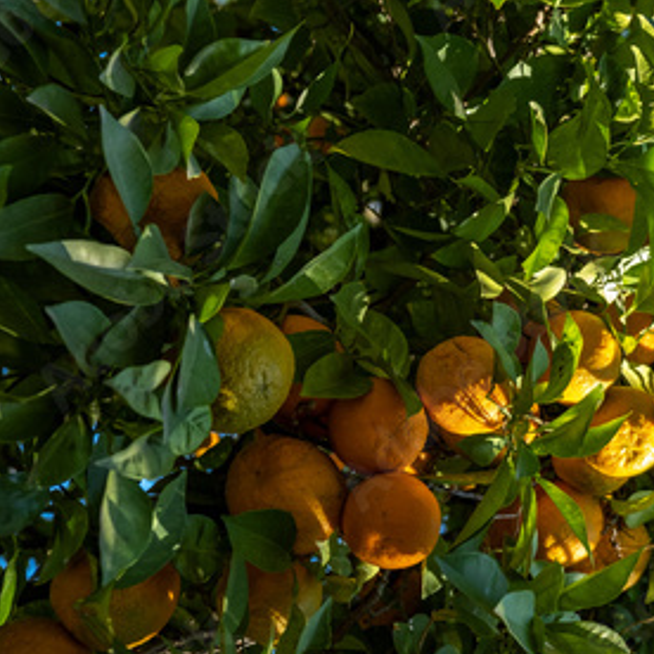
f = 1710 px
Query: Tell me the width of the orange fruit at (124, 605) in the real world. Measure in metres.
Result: Approx. 0.078 metres
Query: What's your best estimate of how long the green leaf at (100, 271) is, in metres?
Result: Approx. 0.076 metres
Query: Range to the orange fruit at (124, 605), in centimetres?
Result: Approx. 106.1 centimetres
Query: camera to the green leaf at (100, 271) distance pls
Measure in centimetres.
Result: Approx. 91.1 centimetres
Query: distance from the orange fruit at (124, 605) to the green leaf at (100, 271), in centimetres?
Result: Approx. 24.9 centimetres
